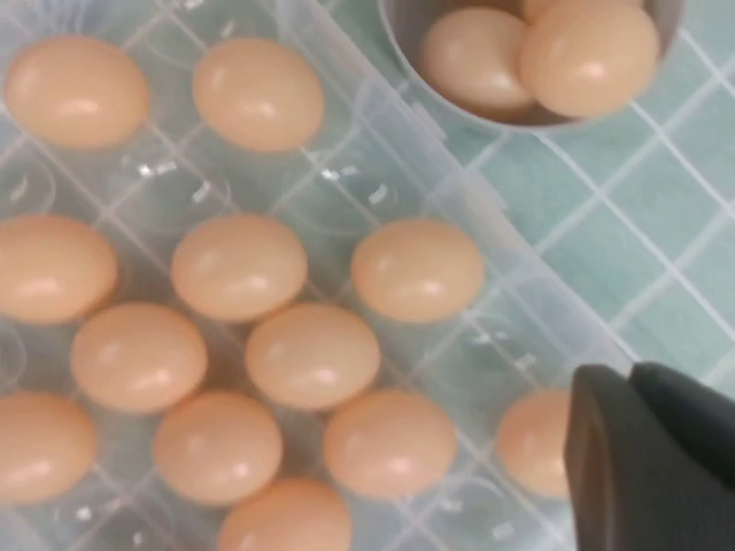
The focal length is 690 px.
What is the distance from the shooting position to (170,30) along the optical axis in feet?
0.99

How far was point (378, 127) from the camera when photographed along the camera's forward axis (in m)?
0.31

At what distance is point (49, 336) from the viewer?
0.950 ft

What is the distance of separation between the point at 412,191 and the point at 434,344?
0.07 meters

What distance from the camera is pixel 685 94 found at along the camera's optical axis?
321mm

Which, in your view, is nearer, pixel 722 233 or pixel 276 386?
pixel 276 386

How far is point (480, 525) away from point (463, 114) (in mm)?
176

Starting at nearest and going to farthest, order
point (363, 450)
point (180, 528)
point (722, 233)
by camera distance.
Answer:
point (363, 450), point (180, 528), point (722, 233)

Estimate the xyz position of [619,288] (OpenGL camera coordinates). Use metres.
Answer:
(0.118, -0.002, -0.315)

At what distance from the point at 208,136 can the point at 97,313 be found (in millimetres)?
88

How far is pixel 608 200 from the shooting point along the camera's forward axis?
12.46 inches

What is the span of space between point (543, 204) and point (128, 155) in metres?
0.18

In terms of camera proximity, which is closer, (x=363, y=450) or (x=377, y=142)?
(x=363, y=450)

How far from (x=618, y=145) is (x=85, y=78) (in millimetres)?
228

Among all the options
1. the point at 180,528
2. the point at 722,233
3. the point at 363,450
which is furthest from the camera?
the point at 722,233

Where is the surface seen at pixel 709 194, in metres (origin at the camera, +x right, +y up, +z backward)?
(0.161, 0.041, -0.321)

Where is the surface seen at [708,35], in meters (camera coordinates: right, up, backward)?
(0.162, 0.116, -0.324)

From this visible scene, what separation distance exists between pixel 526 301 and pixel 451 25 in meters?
0.12

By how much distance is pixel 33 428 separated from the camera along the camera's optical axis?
25.9 cm

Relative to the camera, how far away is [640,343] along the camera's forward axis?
1.033ft

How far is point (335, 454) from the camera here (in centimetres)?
26.9

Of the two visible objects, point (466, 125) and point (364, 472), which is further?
point (466, 125)

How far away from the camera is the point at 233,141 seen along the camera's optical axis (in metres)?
0.28
